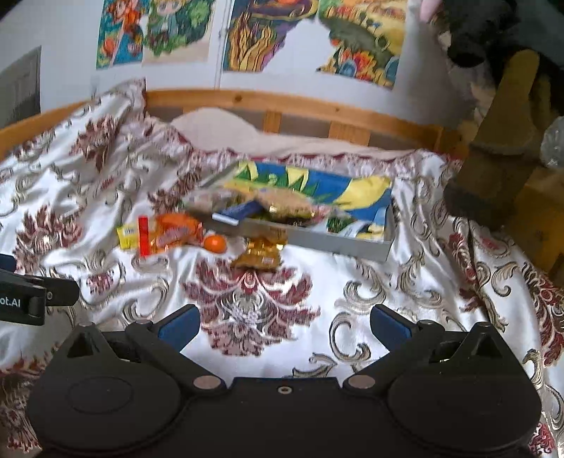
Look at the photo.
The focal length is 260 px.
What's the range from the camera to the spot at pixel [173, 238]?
0.366 m.
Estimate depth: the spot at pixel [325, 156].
0.624 m.
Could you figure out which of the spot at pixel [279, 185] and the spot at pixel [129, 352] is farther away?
The spot at pixel [279, 185].
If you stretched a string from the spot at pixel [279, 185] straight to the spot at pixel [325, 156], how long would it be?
0.151 m.
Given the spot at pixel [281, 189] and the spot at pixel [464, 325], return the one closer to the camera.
The spot at pixel [464, 325].
